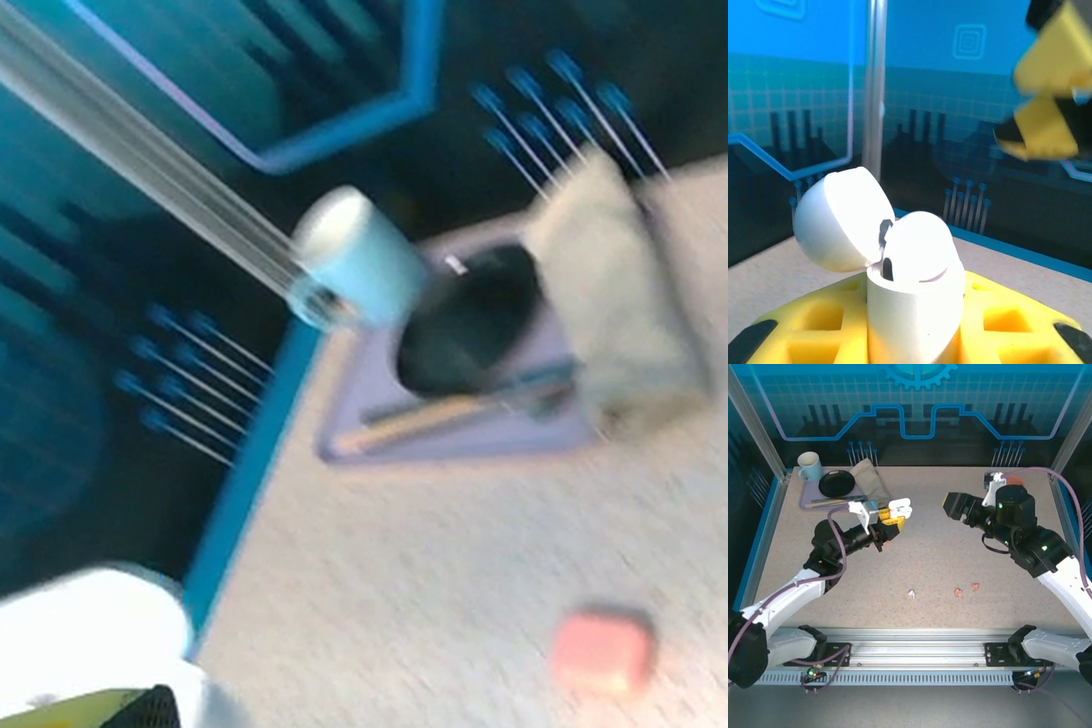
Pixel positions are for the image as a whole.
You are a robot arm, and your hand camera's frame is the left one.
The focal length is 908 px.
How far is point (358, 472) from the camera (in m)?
0.76
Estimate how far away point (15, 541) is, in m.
0.74
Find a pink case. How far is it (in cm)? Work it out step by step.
Pixel: (602, 648)
Edges: (554, 648), (657, 654)
Size in the image = √((657 − 554)² + (654 − 648)²) = 103 px
Real size ≈ 6.0 cm
Distance from the camera = focal length × real size ÷ size in the image = 908 × 6.0 ÷ 103 = 52.9 cm
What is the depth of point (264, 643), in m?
0.72
